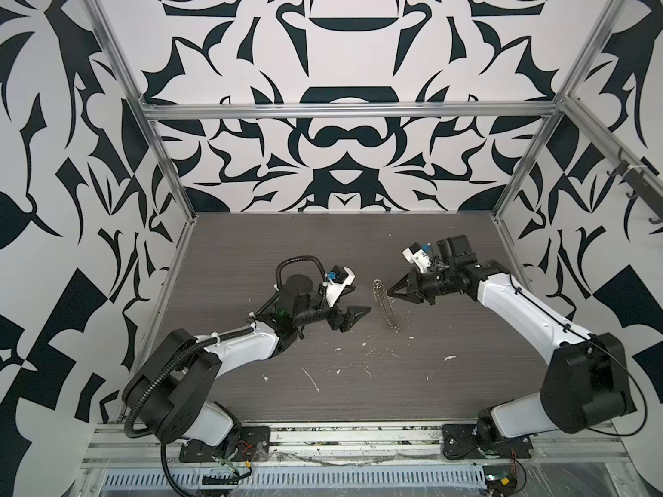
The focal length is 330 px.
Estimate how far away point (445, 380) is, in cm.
85.3
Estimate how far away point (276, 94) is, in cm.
92.6
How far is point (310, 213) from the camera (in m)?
1.255
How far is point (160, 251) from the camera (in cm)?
101.2
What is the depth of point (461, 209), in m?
1.273
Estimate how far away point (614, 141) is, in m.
0.758
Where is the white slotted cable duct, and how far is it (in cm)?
(428, 475), 72.2 cm
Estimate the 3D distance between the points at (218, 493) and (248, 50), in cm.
104.0
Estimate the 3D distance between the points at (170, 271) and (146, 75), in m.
0.602
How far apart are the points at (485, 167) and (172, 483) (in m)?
1.254
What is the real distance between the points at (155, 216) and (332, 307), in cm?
68.7
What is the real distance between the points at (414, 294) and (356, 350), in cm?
27.3
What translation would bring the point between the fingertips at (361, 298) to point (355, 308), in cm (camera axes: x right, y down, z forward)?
-1.9, 1.2, -6.7
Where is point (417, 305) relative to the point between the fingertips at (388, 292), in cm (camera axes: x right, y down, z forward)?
6.3, 2.5, -3.7
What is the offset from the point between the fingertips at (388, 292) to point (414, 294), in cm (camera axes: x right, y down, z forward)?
4.2, -0.9, -9.3
